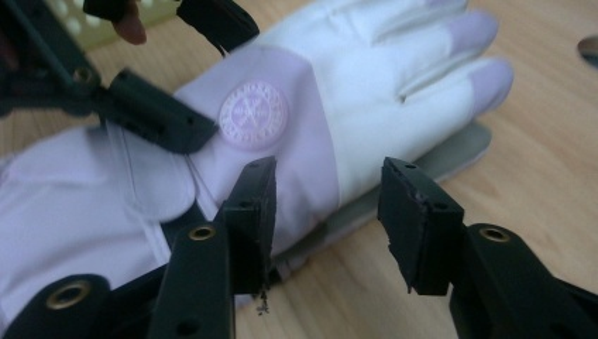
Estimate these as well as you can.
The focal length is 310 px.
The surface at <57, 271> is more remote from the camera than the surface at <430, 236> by 0.051 m.
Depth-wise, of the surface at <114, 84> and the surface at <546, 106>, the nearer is the surface at <114, 84>.
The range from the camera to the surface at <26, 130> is 0.214 m.
